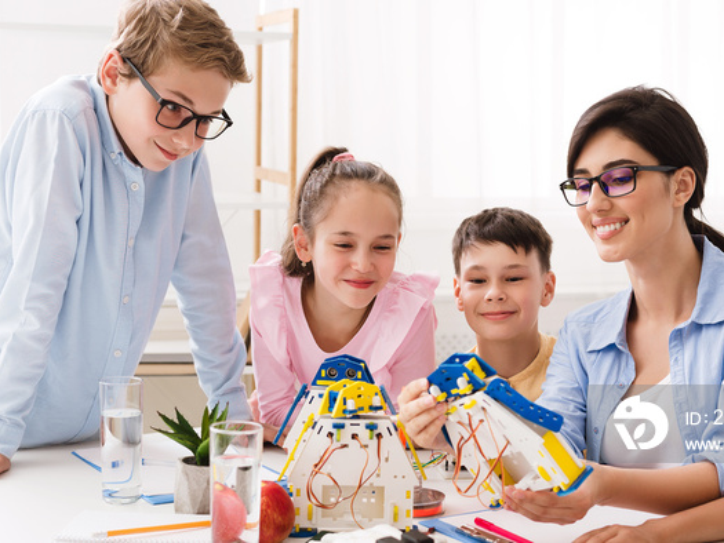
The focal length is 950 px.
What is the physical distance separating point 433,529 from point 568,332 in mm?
682

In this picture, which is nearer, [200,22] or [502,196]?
[200,22]

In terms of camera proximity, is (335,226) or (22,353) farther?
(335,226)

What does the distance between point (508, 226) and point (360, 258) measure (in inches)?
17.7

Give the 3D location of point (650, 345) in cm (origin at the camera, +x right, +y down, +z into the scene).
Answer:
(56, 14, 183)

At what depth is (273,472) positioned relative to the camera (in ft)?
5.56

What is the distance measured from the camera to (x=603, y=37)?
3.56m

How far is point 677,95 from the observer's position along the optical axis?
3590 mm

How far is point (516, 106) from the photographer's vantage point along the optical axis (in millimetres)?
3567

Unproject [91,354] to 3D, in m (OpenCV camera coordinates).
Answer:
(-0.53, 0.16, 1.87)

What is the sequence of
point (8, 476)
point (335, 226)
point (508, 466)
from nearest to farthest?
point (508, 466)
point (8, 476)
point (335, 226)

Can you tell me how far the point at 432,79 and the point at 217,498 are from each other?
8.23ft

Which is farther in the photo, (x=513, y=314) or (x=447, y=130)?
(x=447, y=130)

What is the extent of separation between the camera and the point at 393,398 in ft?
6.99

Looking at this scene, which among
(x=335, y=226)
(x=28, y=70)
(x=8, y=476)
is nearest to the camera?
(x=8, y=476)

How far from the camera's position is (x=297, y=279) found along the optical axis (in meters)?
2.24

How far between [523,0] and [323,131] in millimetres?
906

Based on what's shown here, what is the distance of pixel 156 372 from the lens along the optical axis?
3028mm

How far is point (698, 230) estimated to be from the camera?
1915 millimetres

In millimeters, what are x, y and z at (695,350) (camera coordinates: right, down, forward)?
(610, 145, 1724)

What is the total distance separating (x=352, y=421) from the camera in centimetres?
135

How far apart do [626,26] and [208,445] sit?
275 centimetres

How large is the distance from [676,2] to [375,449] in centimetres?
279
